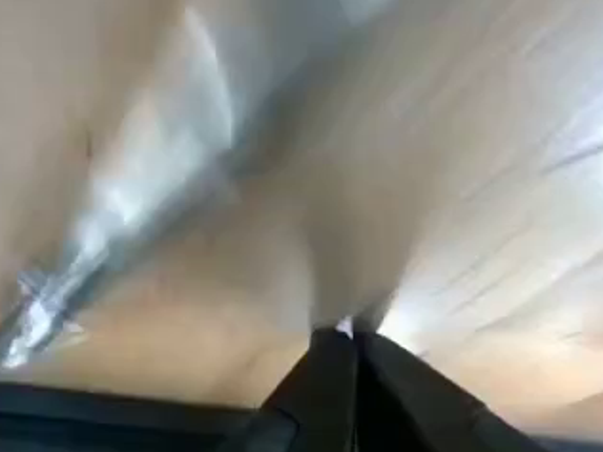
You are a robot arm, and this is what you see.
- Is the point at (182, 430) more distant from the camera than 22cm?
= No.
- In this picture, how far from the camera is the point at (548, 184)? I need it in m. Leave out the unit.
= 0.066
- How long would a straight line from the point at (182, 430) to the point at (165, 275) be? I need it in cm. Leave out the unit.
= 7.5
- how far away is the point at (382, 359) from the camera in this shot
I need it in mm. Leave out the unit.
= 91
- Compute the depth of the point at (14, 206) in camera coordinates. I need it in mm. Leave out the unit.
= 74
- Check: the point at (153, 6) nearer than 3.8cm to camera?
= No.
